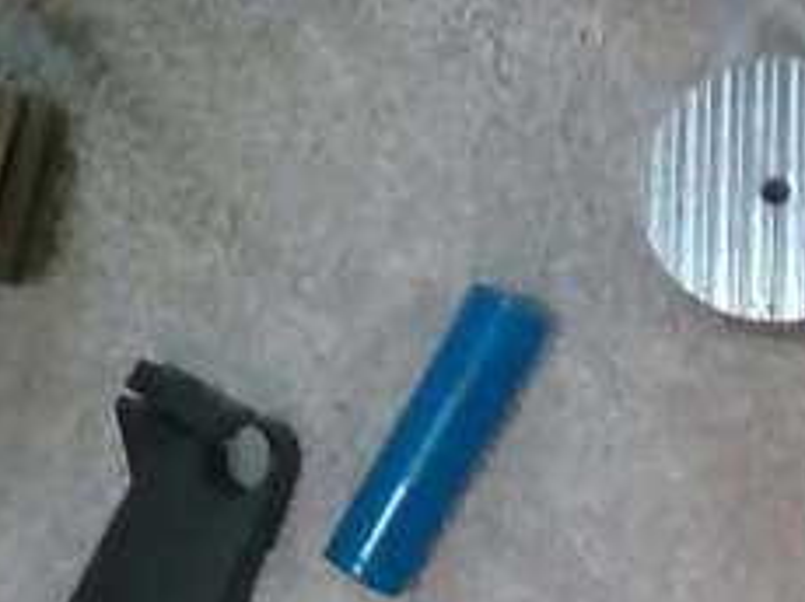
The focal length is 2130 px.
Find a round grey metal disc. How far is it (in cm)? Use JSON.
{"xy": [785, 187], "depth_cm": 39.6}
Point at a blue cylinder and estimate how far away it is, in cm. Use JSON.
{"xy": [467, 393], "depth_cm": 42.7}
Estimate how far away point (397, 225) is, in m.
0.451
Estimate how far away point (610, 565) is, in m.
0.426
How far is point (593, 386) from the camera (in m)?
0.431
